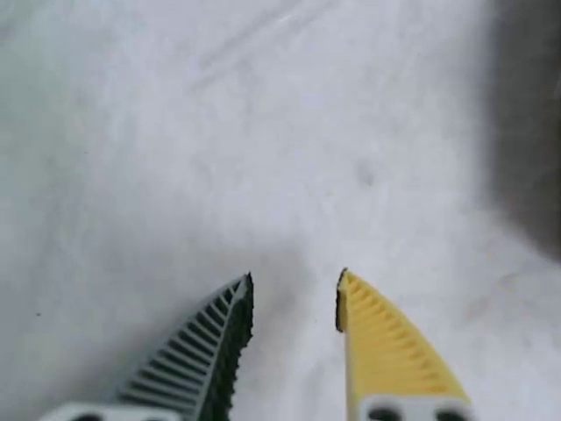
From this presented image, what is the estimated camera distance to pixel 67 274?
0.507ft

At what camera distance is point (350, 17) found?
173mm

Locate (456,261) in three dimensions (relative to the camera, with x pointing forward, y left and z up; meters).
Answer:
(0.159, -0.070, -0.020)

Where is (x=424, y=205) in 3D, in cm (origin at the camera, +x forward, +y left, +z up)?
(16.1, -5.8, 0.3)

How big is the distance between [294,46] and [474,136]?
85mm

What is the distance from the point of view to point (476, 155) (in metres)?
0.166

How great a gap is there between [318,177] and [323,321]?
5.7 centimetres

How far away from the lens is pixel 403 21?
0.173 meters

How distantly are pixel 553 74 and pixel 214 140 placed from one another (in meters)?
0.151

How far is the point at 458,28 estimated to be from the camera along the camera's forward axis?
6.85 inches

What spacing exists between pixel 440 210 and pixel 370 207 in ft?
0.093

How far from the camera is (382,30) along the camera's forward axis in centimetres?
17.2

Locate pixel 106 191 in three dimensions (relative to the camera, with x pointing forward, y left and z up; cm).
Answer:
(16.0, 7.1, 0.8)

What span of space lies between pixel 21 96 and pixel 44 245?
6.3cm

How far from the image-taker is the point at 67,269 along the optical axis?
0.509 feet

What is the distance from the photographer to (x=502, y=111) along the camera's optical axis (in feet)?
0.554

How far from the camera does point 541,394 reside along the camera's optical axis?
5.99 inches

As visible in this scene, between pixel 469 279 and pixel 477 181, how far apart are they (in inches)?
1.58
